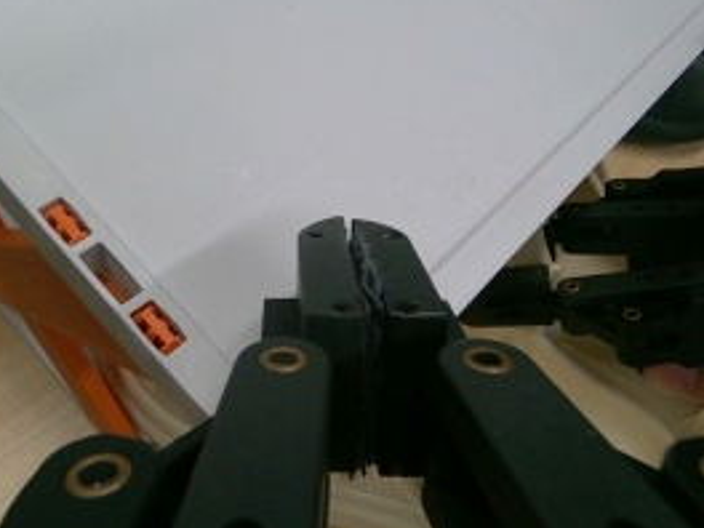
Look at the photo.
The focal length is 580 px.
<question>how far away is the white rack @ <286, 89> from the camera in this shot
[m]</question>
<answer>Approximately 0.135 metres.</answer>
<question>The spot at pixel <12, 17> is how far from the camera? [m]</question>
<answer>The depth is 0.121 metres.</answer>
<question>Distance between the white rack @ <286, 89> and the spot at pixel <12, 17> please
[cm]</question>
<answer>Best guess: 6.3 centimetres.</answer>
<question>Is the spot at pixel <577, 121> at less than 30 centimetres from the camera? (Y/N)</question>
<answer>Y</answer>
